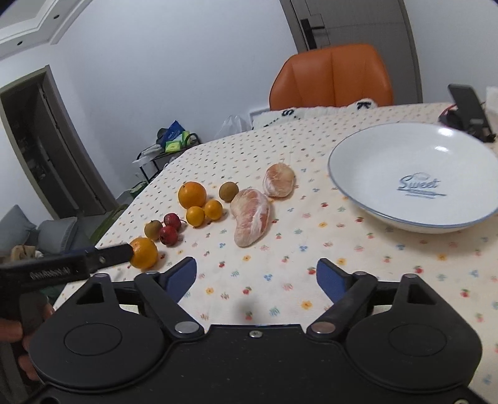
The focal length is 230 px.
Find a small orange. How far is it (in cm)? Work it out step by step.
Location: (190, 192)
Opposite edges: (177, 197), (206, 192)
Size in the image = sqrt((206 - 177)^2 + (197 - 192)^2) = 29 px
Real size ≈ 4.1 cm
Depth = focal length * real size / size in the image = 230 * 4.1 / 29 = 32.5 cm
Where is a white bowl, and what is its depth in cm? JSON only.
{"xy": [420, 177], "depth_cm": 21.4}
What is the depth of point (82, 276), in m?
0.134
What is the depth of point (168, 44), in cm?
144.6
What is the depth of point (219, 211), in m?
0.281
